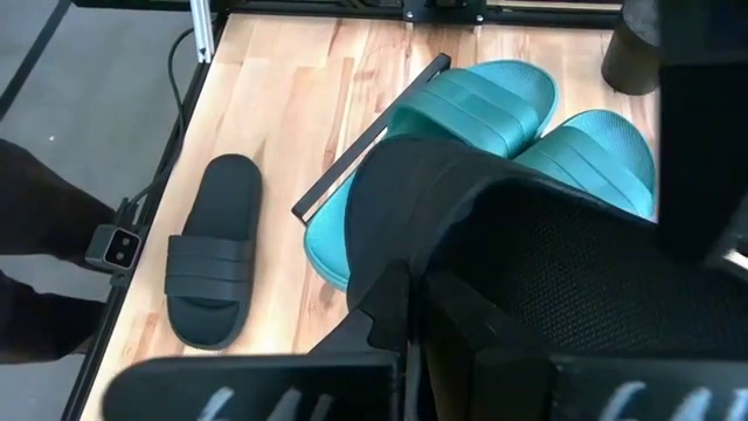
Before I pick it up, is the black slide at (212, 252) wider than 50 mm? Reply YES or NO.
YES.

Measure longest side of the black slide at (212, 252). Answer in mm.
Approximately 236 mm.

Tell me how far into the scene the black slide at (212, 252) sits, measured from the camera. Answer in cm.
Approximately 41.9 cm.

